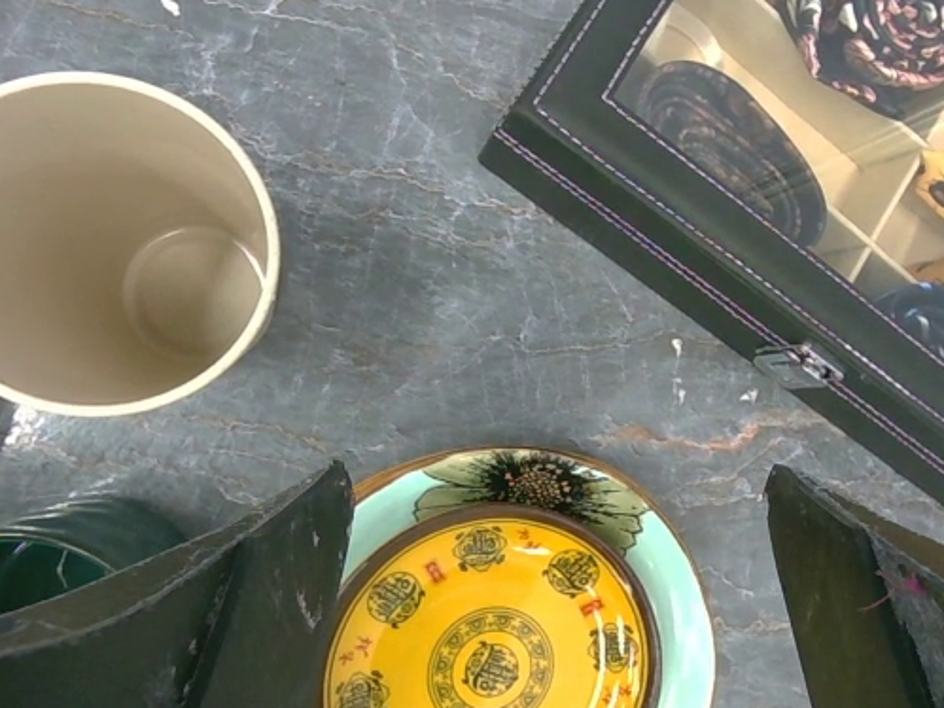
[request] What's the approach distance from the fingertips to the pale green plate seen at (564, 483)?
[reply] approx. 3.7 inches
[request] What advance is still needed to bring the fingertips level with the beige cup seen at (123, 247)?
[reply] approx. 5.7 inches
[request] am I lined up on the dark-framed box seen at (770, 114) to within 2 inches
Answer yes or no.
[reply] no
[request] Depth to the dark-framed box seen at (770, 114), please.
[reply] approx. 11.9 inches
